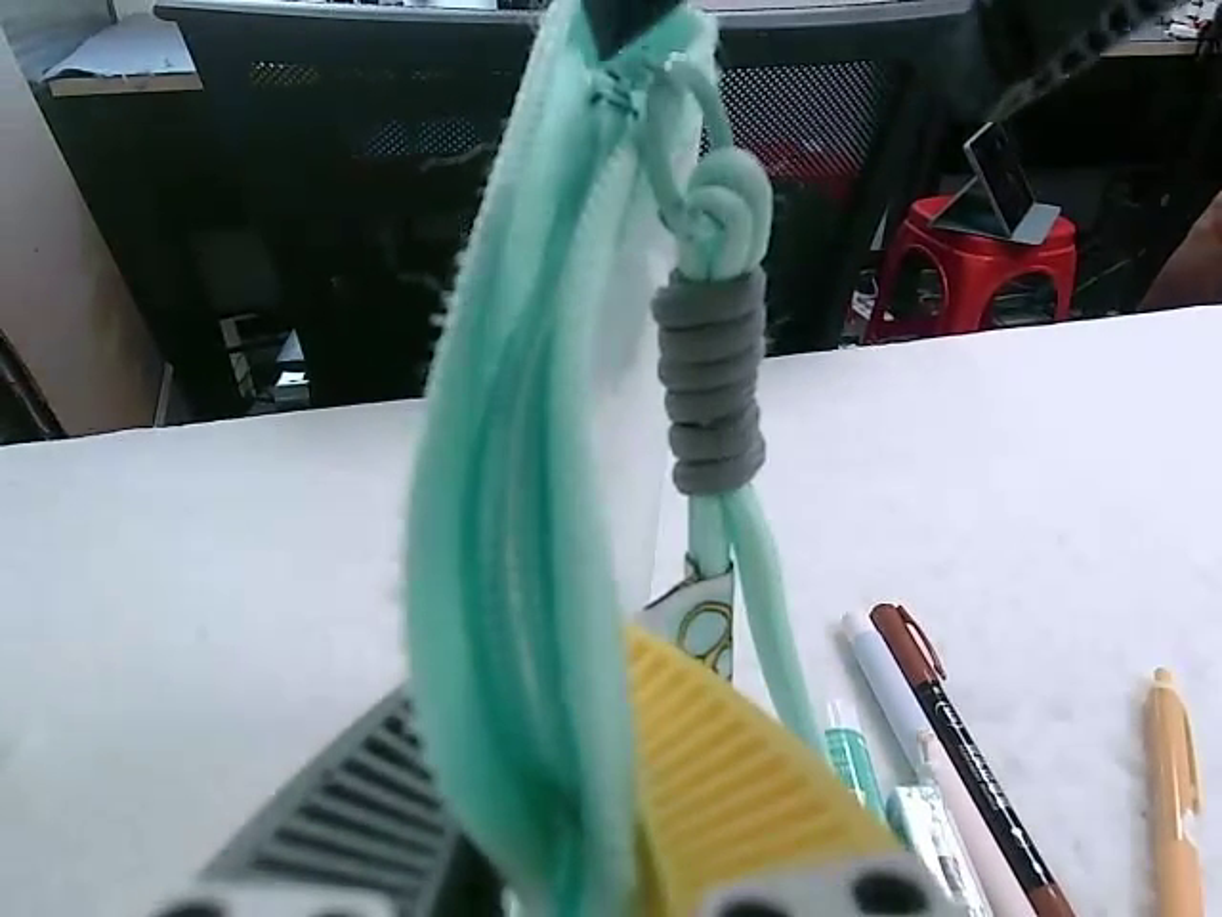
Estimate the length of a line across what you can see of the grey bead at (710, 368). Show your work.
Physical span ≈ 3.2 cm
Opposite edges: (708, 282), (713, 493)
Span in the image = √((713 - 708)² + (493 - 282)²) = 211 px
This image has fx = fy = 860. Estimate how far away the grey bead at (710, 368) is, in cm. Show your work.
Distance from the camera = focal length · physical span / span in the image = 860 · 3.2 / 211 = 13.0 cm
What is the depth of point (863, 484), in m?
0.416
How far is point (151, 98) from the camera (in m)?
1.261
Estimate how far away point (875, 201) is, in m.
0.631
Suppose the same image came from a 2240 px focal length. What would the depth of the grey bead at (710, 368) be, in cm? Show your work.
Distance from the camera = focal length · physical span / span in the image = 2240 · 3.2 / 211 = 34.0 cm
